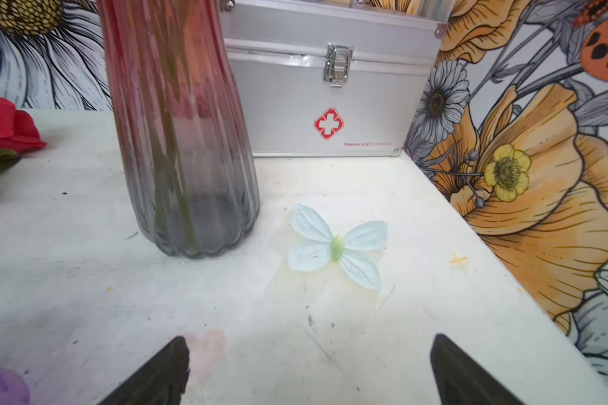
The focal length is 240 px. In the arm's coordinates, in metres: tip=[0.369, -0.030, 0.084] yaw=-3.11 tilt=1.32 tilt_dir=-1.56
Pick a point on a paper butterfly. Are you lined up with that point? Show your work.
Paper butterfly: at (338, 249)
Where the gripper would land if lowered vertically: (297, 401)
Gap right in the image ≈ 0.036 m
Gap up in the image ≈ 0.113 m
Image right, in the arm's axes = (cos(yaw), sin(yaw)) = (cos(-3.11), sin(-3.11)) = (-1.000, -0.032)
Image up, in the arm's axes = (-sin(yaw), cos(yaw)) = (0.032, -1.000)
Move = gap right × image right + gap up × image up = 0.036 × (-1.000, -0.032) + 0.113 × (0.032, -1.000) = (-0.032, -0.114) m
Goal = tip + move = (0.369, -0.030) + (-0.032, -0.114) = (0.337, -0.144) m
Distance to move = √((-0.032)² + (-0.114)²) = 0.118 m
Lined up (within 0.02 m)? 0.118 ≥ 0.02, so no
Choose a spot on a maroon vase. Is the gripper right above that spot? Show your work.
Maroon vase: at (182, 131)
Where the gripper would land if lowered vertically: (297, 401)
Gap right in the image ≈ -0.084 m
Gap up in the image ≈ 0.106 m
Image right, in the arm's axes = (cos(yaw), sin(yaw)) = (cos(-3.11), sin(-3.11)) = (-1.000, -0.032)
Image up, in the arm's axes = (-sin(yaw), cos(yaw)) = (0.032, -1.000)
Move = gap right × image right + gap up × image up = -0.084 × (-1.000, -0.032) + 0.106 × (0.032, -1.000) = (0.087, -0.103) m
Goal = tip + move = (0.369, -0.030) + (0.087, -0.103) = (0.456, -0.133) m
Distance to move = √(0.087² + (-0.103)²) = 0.135 m
Lined up (within 0.02 m)? 0.135 ≥ 0.02, so no
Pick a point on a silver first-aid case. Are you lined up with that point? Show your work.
Silver first-aid case: at (328, 94)
Where the gripper would land if lowered vertically: (297, 401)
Gap right in the image ≈ 0.022 m
Gap up in the image ≈ 0.272 m
Image right, in the arm's axes = (cos(yaw), sin(yaw)) = (cos(-3.11), sin(-3.11)) = (-1.000, -0.032)
Image up, in the arm's axes = (-sin(yaw), cos(yaw)) = (0.032, -1.000)
Move = gap right × image right + gap up × image up = 0.022 × (-1.000, -0.032) + 0.272 × (0.032, -1.000) = (-0.013, -0.273) m
Goal = tip + move = (0.369, -0.030) + (-0.013, -0.273) = (0.356, -0.303) m
Distance to move = √((-0.013)² + (-0.273)²) = 0.273 m
Lined up (within 0.02 m)? 0.273 ≥ 0.02, so no
